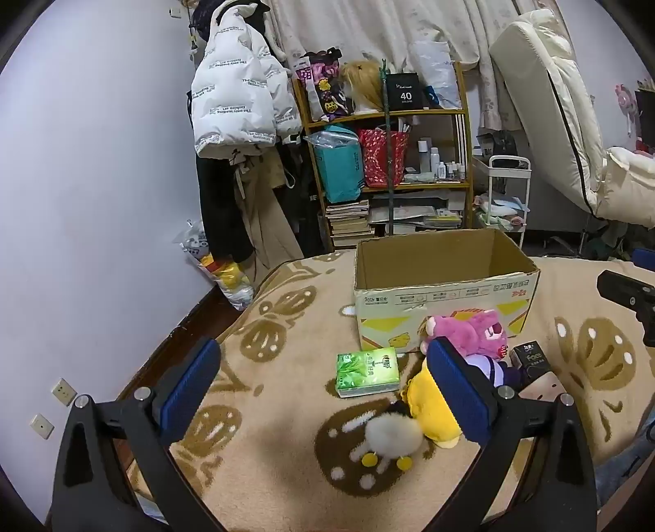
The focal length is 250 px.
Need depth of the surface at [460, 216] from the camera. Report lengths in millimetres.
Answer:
Approximately 1038 mm
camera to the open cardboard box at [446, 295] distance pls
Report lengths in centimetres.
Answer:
Approximately 26.2 cm
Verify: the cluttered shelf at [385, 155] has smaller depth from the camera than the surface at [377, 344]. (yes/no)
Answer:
No
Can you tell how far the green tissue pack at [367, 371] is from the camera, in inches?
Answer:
Approximately 10.8 in
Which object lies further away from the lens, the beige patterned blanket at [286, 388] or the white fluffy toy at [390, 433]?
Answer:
The beige patterned blanket
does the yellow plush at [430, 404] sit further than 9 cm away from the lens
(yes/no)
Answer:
Yes
